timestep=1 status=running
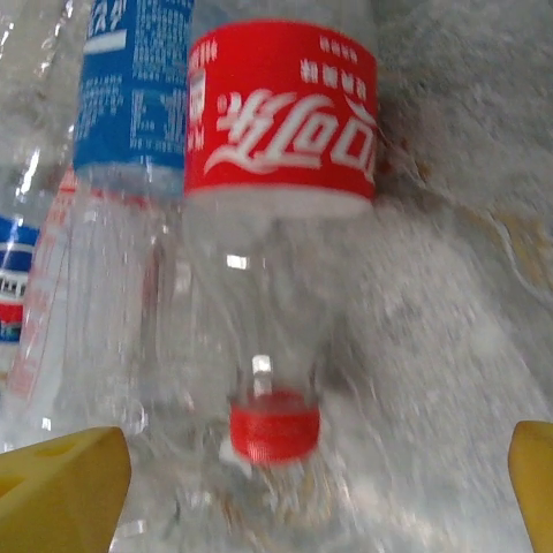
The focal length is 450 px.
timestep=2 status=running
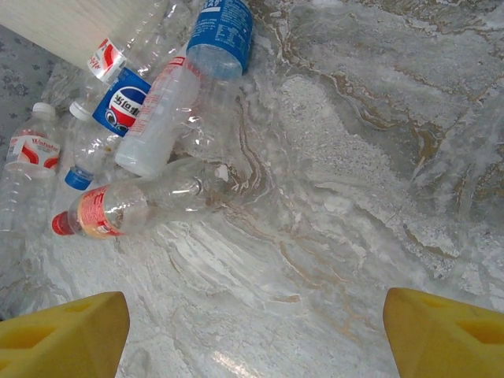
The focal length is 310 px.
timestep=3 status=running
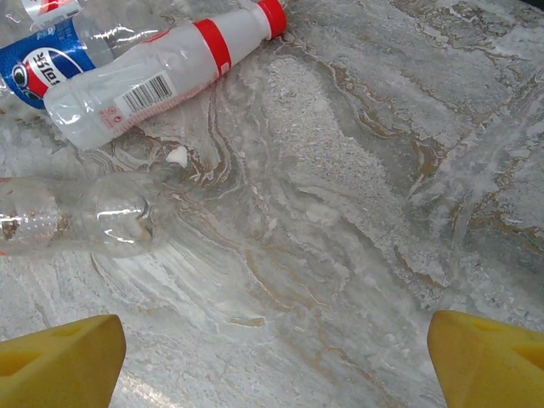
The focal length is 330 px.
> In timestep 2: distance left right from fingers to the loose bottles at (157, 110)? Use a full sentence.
The lateral shift required before the jaws line up with the loose bottles at (157, 110) is 10.5 centimetres to the left.
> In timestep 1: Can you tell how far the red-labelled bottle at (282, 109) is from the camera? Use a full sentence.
The camera sees the red-labelled bottle at (282, 109) at a depth of 12.2 centimetres.
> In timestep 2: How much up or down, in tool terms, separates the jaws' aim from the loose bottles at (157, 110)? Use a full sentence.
The vertical component of the loose bottles at (157, 110)'s offset from the gripper axis, in the wrist image, is 0.6 centimetres up.
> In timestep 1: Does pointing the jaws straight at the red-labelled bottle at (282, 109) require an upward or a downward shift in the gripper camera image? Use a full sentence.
In the wrist camera frame, the gripper points at the red-labelled bottle at (282, 109) by going up.
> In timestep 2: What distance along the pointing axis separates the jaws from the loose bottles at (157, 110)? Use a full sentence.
The loose bottles at (157, 110) lie ahead of the gripper tips, along the gripper axis, by 27.3 centimetres.
